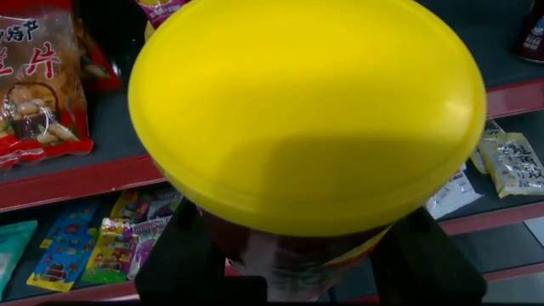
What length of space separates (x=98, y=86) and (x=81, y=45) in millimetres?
63

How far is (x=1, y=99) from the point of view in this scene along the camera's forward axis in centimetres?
34.2

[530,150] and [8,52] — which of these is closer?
[8,52]

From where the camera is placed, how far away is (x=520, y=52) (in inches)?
14.67

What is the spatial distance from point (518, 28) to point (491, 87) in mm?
193

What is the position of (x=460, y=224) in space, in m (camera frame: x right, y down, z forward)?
(0.450, 0.162, 0.658)

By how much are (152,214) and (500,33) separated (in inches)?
32.25

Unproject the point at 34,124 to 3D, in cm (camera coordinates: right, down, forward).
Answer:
(-29.2, -4.0, 33.6)

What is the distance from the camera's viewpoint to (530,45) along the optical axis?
362mm

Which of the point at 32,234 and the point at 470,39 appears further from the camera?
the point at 32,234

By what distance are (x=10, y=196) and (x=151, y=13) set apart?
0.305 m

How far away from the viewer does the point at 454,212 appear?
65.8cm

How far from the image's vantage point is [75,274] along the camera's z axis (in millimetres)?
665

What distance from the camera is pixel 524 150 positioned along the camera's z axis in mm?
715

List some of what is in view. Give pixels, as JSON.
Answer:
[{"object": "yellow lid", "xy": [307, 110]}]

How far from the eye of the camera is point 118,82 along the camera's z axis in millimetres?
453

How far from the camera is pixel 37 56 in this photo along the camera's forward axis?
1.160 ft
